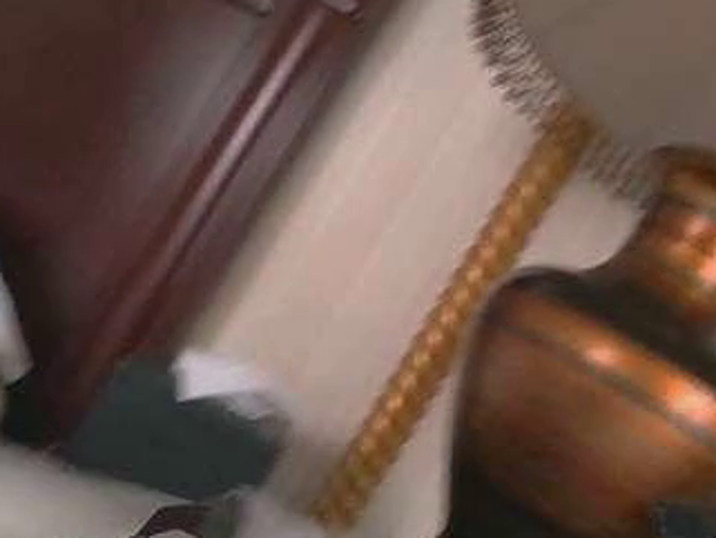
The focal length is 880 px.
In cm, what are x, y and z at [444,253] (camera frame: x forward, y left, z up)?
(92.8, -9.3, 1.6)

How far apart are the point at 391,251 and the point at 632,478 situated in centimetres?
43.2

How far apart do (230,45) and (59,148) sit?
0.203 metres

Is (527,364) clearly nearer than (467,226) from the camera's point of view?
Yes

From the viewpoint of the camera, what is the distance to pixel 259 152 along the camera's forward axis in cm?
90.1

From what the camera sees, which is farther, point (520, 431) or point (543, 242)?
point (543, 242)

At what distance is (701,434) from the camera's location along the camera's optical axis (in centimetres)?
55.4

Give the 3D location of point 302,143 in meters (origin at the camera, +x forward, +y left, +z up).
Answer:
(0.917, 0.057, 0.129)

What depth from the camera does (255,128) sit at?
2.953 ft

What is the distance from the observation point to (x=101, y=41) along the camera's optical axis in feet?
2.992

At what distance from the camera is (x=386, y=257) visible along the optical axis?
934mm

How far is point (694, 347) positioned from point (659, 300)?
43 mm

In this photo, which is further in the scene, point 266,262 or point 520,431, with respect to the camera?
point 266,262

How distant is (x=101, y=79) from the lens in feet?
2.985

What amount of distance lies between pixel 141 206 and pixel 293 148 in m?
0.164

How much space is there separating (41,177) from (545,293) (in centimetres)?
55.5

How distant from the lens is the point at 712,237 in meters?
0.614

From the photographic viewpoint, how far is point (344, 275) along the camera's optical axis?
36.83 inches

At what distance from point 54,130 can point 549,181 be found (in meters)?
0.508

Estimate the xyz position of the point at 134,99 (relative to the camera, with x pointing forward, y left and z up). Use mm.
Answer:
(906, 225, 171)

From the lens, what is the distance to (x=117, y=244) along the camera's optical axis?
0.896 metres
